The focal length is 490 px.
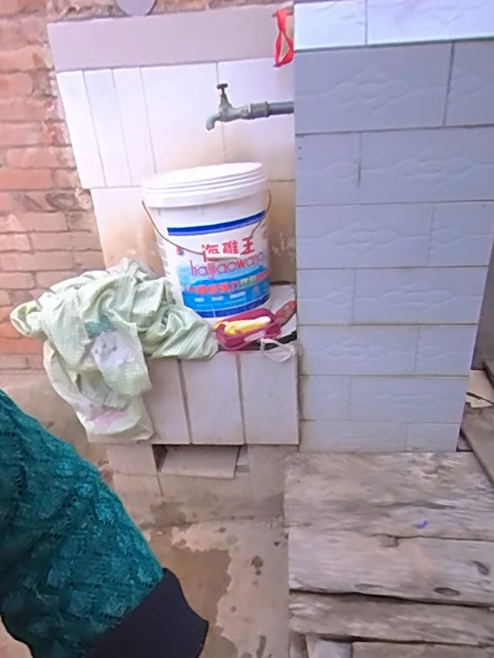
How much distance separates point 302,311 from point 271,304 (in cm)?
12.3

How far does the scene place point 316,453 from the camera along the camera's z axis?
4.233 feet

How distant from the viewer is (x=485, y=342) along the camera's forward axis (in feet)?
5.24

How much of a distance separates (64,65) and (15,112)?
212mm

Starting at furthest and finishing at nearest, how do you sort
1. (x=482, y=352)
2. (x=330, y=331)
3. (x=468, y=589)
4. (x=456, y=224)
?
(x=482, y=352)
(x=330, y=331)
(x=456, y=224)
(x=468, y=589)

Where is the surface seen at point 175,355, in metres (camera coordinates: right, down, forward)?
(-0.165, 0.061, 1.119)

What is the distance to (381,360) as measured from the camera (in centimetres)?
117.8

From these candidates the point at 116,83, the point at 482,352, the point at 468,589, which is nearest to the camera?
the point at 468,589

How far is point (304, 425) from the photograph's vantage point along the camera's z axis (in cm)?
125.6

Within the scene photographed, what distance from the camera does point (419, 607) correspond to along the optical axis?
0.90m

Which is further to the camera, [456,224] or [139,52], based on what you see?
[139,52]

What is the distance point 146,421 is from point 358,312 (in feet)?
1.93

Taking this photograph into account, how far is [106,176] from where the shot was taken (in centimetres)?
140.6

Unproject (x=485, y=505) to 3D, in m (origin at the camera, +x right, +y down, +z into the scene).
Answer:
(0.546, 0.404, 1.113)

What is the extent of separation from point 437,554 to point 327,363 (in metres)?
0.46

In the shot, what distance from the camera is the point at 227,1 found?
3.881 ft

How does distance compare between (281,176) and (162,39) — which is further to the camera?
(281,176)

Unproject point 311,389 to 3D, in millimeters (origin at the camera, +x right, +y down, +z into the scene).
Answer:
(161, 152, 1211)

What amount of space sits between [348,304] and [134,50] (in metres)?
0.84

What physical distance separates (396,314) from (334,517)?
0.48m

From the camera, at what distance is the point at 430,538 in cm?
103.3

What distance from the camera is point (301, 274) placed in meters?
1.08

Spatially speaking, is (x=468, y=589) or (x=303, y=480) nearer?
(x=468, y=589)
